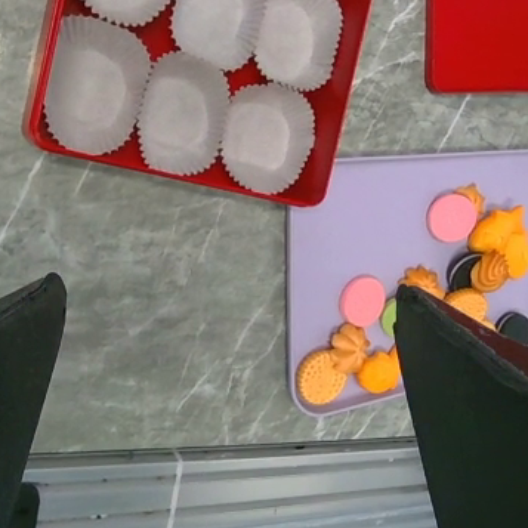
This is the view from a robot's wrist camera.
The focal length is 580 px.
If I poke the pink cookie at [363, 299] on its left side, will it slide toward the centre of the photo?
no
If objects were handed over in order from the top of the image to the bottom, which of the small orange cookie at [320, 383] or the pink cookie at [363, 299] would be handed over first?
the pink cookie
